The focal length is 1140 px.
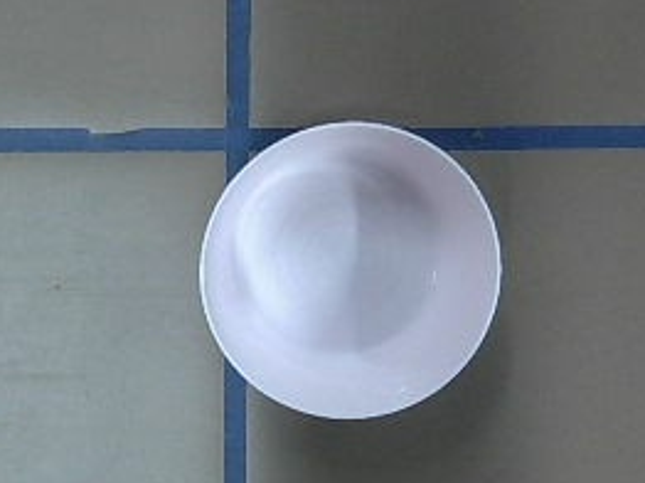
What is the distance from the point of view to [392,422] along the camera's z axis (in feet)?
1.670

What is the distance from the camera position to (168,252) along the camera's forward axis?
1.607 feet

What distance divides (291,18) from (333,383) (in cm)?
15.4

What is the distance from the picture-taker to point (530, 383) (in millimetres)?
512

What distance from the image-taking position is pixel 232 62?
1.578ft

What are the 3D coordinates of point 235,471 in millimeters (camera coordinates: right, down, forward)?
(-39, 103, 506)

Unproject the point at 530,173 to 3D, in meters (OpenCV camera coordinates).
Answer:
(0.087, -0.029, 0.499)

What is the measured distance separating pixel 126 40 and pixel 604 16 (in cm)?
19.9

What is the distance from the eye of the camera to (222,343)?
0.456 metres

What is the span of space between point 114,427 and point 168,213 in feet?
0.324

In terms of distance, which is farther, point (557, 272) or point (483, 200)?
point (557, 272)

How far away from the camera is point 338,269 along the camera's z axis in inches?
19.46

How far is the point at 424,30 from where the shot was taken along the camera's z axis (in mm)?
486

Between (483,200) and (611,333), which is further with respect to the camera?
(611,333)

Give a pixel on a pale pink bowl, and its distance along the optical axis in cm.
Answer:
[350,269], 49.5 cm

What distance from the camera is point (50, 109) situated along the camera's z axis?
0.477 m

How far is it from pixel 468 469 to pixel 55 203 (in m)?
0.216
